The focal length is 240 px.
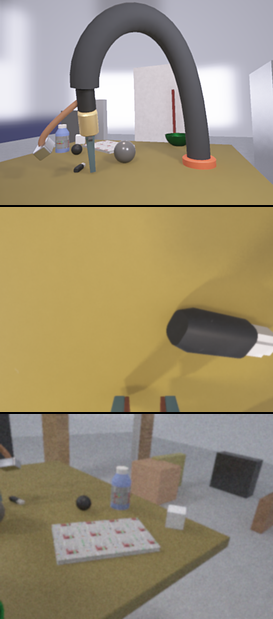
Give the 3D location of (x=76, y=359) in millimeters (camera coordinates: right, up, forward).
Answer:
(-23, -19, 90)

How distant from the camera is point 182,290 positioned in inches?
3.33

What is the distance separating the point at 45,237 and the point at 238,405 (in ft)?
0.491

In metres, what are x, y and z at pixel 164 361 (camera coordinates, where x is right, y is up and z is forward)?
(0.012, -0.023, 0.105)

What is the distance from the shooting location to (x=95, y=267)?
0.231 ft

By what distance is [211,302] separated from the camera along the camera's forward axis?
92mm

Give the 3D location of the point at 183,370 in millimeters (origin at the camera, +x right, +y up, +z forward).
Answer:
(22, -29, 114)

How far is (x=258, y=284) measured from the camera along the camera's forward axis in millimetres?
93

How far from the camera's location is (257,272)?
8.9 centimetres

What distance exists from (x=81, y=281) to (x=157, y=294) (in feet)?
0.087

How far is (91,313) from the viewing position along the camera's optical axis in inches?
3.14

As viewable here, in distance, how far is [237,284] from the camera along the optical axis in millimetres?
90

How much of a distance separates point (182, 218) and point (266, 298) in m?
0.056

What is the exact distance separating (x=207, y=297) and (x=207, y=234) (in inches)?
0.98

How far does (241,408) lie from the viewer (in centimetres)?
15.6

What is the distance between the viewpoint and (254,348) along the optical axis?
0.096 meters

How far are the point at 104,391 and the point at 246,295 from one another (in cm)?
7.3
